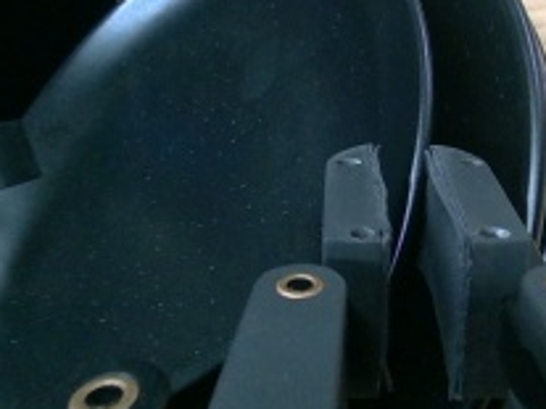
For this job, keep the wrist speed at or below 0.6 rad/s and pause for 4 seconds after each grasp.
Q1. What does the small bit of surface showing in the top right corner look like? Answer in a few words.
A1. Pale tan, like light wood

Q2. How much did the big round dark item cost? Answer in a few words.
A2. Can't tell from the photo

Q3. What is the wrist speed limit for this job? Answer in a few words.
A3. 0.6 rad/s

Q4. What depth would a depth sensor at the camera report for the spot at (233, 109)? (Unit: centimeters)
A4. 21.2

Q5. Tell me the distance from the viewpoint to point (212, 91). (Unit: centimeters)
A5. 22.3

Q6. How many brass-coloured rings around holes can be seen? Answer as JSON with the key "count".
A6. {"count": 2}

